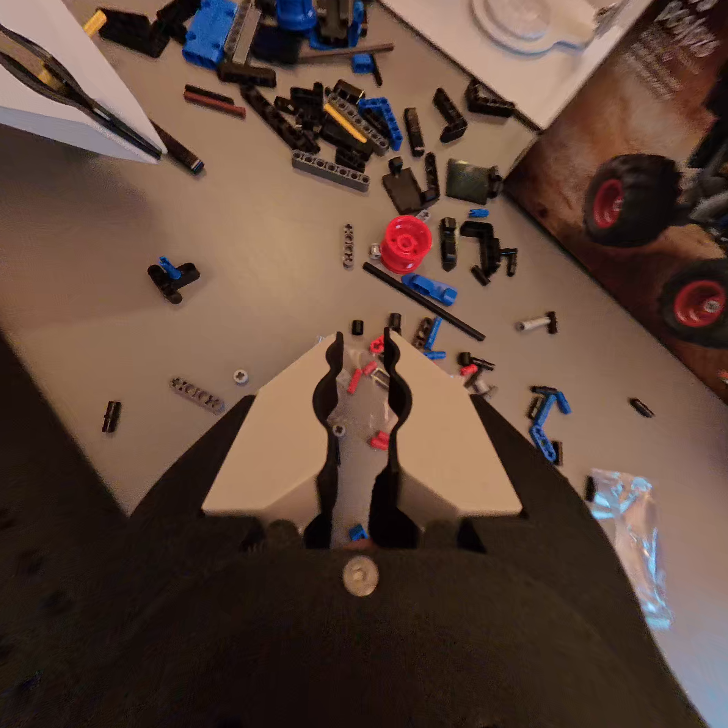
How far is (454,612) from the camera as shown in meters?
0.045

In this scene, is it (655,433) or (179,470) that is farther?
(655,433)

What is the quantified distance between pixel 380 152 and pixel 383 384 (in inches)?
6.73

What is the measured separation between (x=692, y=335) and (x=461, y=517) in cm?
26.4

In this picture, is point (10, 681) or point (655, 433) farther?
point (655, 433)

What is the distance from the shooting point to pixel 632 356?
229 mm

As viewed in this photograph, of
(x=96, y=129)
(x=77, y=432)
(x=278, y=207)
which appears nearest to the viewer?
(x=96, y=129)

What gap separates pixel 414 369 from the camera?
106 mm

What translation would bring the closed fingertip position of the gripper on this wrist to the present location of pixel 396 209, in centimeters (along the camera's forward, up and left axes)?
(6.8, 9.6, -2.3)

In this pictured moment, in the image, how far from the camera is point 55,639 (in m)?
0.127

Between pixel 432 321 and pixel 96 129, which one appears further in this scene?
pixel 432 321

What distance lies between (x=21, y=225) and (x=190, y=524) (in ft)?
0.743

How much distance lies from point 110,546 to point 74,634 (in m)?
0.032

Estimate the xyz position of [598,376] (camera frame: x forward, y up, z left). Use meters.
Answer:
(0.221, -0.009, -0.170)

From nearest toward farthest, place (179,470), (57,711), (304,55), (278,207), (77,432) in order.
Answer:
(57,711)
(179,470)
(77,432)
(278,207)
(304,55)

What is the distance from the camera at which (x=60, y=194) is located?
0.182m

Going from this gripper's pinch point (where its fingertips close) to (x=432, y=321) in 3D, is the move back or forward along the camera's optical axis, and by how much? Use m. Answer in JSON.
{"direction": "forward", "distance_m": 0.051}

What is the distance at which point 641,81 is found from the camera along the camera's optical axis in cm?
14.8

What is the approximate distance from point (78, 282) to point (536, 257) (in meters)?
0.301

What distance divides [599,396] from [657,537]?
3.71 inches

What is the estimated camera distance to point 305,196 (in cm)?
21.0

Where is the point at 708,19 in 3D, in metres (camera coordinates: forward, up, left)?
(0.124, 0.140, -0.140)

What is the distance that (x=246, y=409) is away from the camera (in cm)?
8.8

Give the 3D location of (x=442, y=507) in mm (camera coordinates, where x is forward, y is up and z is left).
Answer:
(65, -31, -17)

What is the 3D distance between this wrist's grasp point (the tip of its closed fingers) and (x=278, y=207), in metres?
0.119

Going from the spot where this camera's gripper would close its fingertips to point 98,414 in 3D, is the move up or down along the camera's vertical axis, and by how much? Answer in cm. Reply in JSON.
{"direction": "down", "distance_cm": 4.2}

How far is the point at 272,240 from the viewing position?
199 mm
